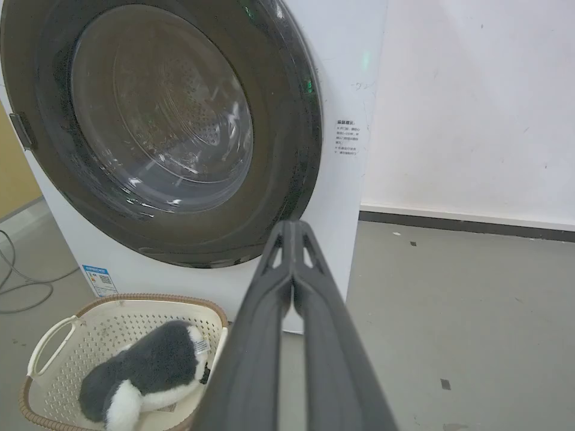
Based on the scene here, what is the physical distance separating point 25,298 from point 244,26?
0.952 m

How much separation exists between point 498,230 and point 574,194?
0.766 feet

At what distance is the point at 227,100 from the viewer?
442mm

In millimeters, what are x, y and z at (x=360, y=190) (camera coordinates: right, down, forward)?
(107, -38, 433)

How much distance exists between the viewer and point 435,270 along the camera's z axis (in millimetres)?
861

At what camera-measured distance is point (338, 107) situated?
377 millimetres

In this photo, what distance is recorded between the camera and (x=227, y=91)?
0.432m

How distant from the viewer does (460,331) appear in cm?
68.8

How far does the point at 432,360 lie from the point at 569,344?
13.11 inches

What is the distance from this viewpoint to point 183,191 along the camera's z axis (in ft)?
1.798

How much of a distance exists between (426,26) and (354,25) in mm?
565

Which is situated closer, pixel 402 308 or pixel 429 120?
pixel 402 308

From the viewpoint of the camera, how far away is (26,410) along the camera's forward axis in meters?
0.404

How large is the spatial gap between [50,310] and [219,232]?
62.4 cm

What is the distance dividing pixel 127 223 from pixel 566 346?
97.6 centimetres

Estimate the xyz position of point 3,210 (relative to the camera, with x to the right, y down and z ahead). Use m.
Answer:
(-1.012, -0.018, 1.004)

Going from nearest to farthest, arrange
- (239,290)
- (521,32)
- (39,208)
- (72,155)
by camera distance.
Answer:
(72,155) → (239,290) → (521,32) → (39,208)

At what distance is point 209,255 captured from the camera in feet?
1.708

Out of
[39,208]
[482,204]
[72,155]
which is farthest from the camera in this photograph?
[39,208]

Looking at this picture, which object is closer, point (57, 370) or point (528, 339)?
point (57, 370)

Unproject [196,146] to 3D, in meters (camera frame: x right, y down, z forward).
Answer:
(-0.157, -0.120, 0.507)

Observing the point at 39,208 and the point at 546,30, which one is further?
the point at 39,208

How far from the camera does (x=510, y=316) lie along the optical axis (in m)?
0.716
